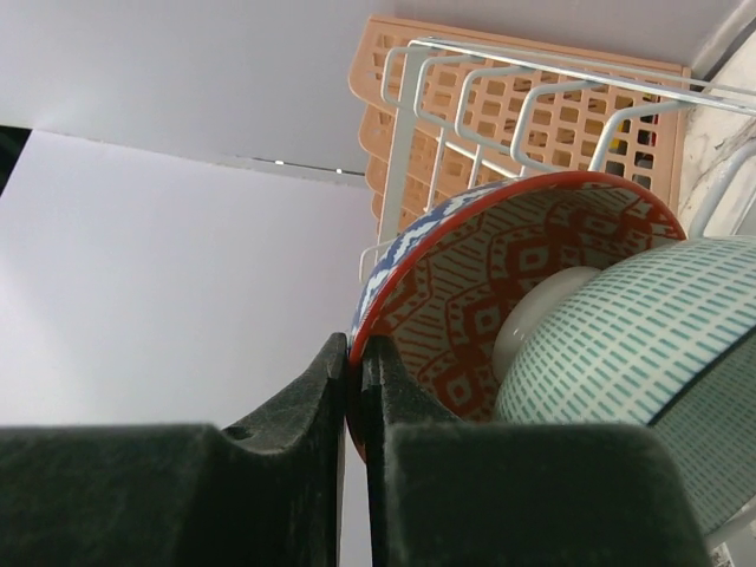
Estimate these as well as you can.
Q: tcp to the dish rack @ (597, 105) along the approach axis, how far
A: 26.7 cm
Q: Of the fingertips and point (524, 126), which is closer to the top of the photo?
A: Point (524, 126)
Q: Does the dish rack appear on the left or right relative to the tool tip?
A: Right
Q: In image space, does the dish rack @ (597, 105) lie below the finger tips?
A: No
